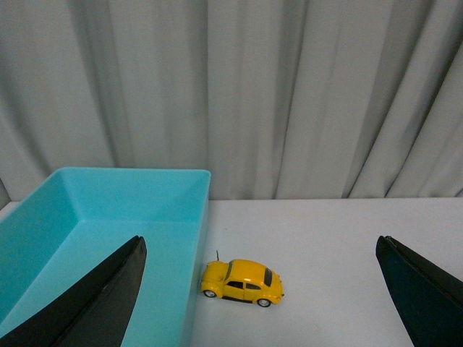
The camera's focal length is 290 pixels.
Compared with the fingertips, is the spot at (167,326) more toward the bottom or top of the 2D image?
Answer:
Bottom.
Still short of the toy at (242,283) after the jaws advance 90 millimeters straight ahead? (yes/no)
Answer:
Yes.
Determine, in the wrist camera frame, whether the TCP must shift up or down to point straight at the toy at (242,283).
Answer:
down
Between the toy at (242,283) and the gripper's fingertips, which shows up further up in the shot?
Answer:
The gripper's fingertips.
